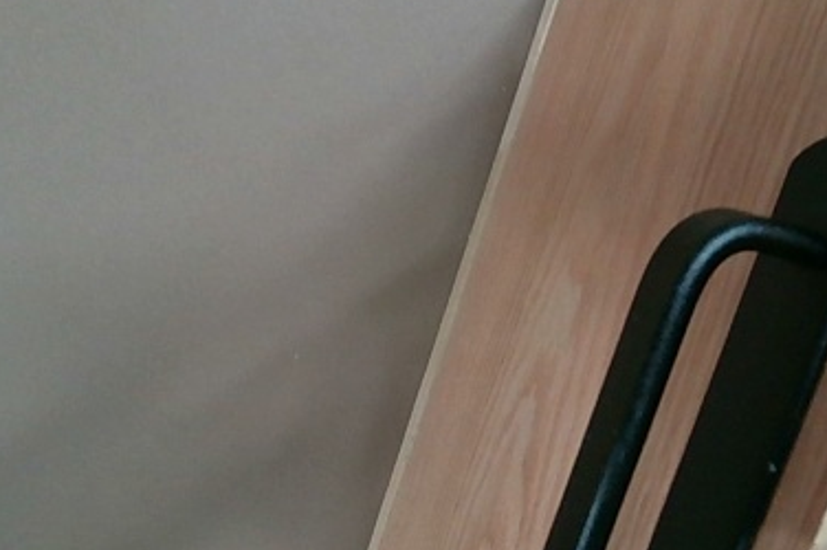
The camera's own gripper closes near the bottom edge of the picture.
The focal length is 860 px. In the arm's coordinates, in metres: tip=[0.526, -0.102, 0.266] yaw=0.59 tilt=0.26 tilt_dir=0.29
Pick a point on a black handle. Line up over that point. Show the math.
Black handle: at (812, 243)
Spot straight below the gripper: (292, 250)
Gap right in the image ≈ 0.089 m
Gap up in the image ≈ 0.052 m
Image right, in the arm's axes = (cos(yaw), sin(yaw)) = (cos(0.59), sin(0.59)) = (0.831, 0.556)
Image up, in the arm's axes = (-sin(yaw), cos(yaw)) = (-0.556, 0.831)
Move = gap right · image right + gap up · image up = 0.089 · (0.831, 0.556) + 0.052 · (-0.556, 0.831) = (0.045, 0.093) m
Target = tip + move = (0.526, -0.102) + (0.045, 0.093) = (0.571, -0.009) m
Distance to move = √(0.045² + 0.093²) = 0.103 m
Lined up already (within 0.02 m)? 0.103 ≥ 0.02, so no
